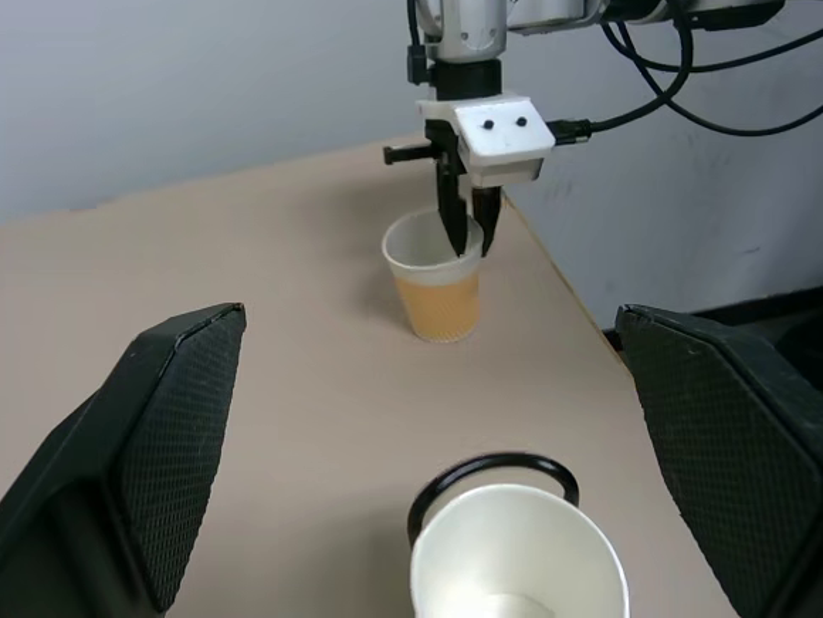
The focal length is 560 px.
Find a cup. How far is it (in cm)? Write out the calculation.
Location: (436, 280)
Endpoints: (433, 209), (433, 341)
Span in the image = 341 - 209 = 132 px
Real span ≈ 10.0 cm
Depth = focal length × real span / span in the image = 560 × 10.0 / 132 = 42.4 cm
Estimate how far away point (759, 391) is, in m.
0.065
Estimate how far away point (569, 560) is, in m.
0.223
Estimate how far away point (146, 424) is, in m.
0.064
